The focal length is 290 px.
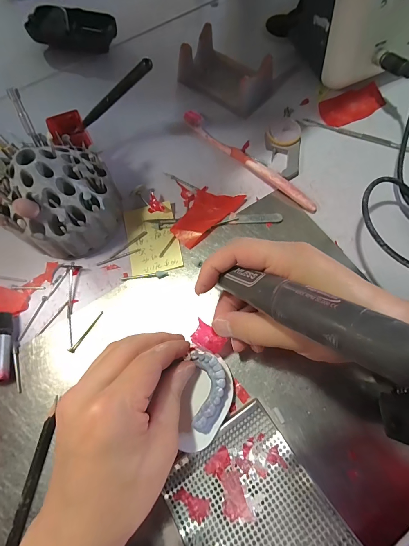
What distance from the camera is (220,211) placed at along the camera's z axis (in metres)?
0.300

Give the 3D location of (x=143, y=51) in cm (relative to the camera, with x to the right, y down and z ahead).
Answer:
(-8.1, -29.5, 38.6)

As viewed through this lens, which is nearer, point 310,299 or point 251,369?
point 310,299

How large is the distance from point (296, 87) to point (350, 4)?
9.1 centimetres

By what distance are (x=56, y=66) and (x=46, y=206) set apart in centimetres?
27.2

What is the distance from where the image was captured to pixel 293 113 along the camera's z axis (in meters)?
0.347

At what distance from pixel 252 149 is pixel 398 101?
19.4 centimetres

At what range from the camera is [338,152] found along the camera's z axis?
0.331 metres

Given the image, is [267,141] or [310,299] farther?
[267,141]

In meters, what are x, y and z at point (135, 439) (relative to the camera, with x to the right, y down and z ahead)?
(-0.038, 0.092, 0.160)

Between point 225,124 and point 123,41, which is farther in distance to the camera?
point 123,41

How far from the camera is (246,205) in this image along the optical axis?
12.02 inches

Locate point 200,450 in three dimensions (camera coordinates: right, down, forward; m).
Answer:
(-0.003, 0.135, 0.220)

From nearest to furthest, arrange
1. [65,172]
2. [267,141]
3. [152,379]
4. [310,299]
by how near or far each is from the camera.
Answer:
[310,299], [152,379], [65,172], [267,141]

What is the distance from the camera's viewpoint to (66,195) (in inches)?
9.40

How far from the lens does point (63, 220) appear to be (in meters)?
0.240

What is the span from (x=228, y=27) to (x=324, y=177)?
0.275m

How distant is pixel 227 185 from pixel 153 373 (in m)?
0.216

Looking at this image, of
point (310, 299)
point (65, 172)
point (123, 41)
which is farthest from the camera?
point (123, 41)

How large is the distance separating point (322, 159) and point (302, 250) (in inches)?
7.82

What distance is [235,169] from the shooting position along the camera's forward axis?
1.050 ft

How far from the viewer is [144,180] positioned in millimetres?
318

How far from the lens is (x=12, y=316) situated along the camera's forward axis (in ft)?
0.867
